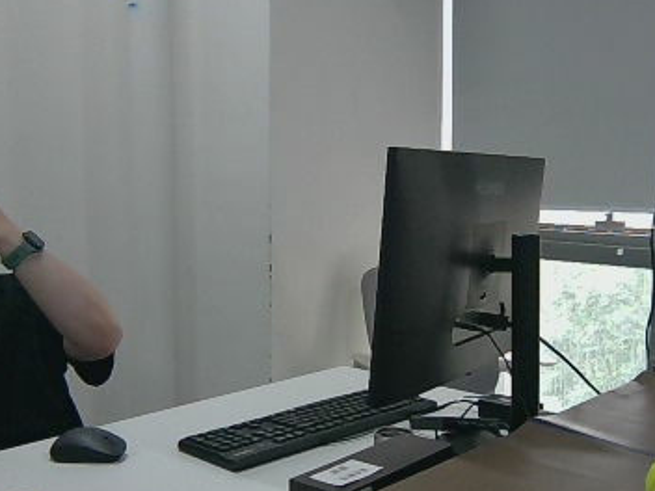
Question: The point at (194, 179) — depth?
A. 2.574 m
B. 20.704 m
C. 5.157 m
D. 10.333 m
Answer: A. 2.574 m

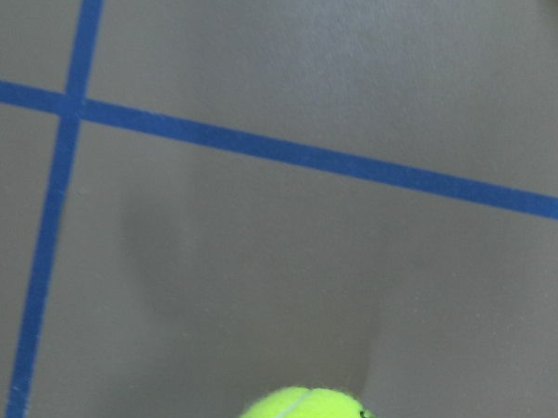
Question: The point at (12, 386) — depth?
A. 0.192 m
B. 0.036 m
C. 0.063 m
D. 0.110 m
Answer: A. 0.192 m

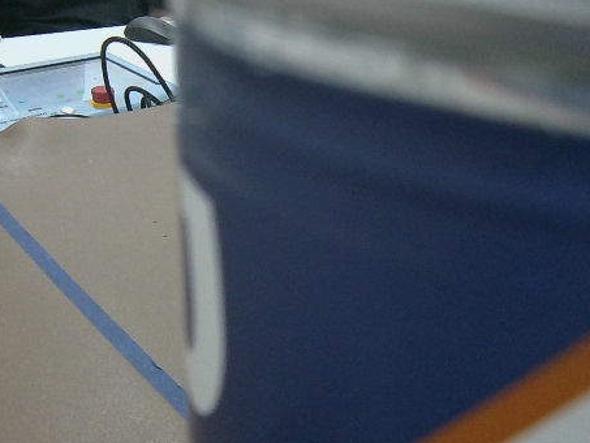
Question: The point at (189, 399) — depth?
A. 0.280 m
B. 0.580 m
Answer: A. 0.280 m

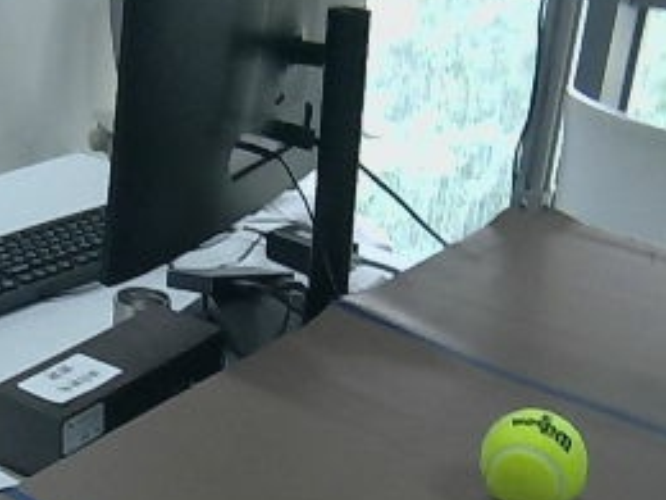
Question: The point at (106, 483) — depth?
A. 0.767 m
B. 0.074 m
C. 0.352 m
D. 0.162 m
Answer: A. 0.767 m

